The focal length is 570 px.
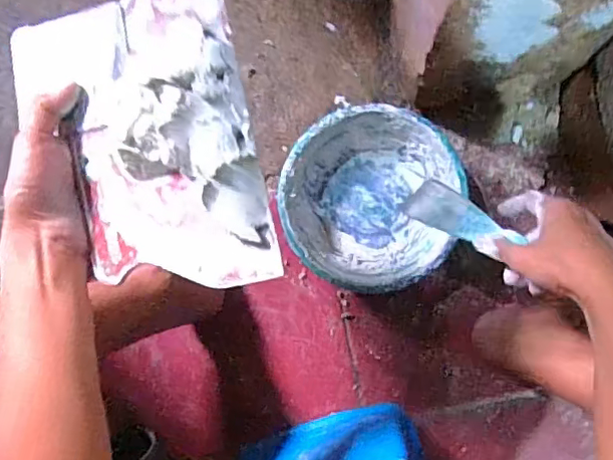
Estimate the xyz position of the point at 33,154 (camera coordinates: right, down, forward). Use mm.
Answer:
(-184, -50, 405)

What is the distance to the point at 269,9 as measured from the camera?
72.3cm

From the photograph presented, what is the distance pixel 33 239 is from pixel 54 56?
0.130 meters

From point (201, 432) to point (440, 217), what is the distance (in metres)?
0.392

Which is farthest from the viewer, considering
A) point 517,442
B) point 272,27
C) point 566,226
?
point 272,27

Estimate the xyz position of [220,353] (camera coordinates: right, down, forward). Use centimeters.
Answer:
(-10.6, 15.3, 69.7)

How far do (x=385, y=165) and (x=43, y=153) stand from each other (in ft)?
1.277

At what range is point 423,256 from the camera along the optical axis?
0.626 m

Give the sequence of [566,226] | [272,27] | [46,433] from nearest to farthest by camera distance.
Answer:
[46,433], [566,226], [272,27]

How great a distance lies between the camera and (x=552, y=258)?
391 mm

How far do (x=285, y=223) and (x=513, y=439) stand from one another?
38.0 cm

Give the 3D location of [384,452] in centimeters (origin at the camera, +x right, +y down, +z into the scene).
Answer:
(7.6, 21.7, 53.2)

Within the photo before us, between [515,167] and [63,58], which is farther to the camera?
[515,167]

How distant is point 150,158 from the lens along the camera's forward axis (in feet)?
1.253

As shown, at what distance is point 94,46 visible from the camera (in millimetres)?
412

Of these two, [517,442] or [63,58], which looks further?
[517,442]

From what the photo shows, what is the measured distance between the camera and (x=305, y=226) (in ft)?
2.168

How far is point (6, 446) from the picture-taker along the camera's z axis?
0.322 m

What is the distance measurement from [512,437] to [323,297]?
0.942 feet

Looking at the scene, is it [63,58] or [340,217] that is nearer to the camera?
[63,58]

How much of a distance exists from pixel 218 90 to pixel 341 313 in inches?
14.79

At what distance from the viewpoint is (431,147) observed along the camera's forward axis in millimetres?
630

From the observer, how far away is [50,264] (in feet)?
1.294
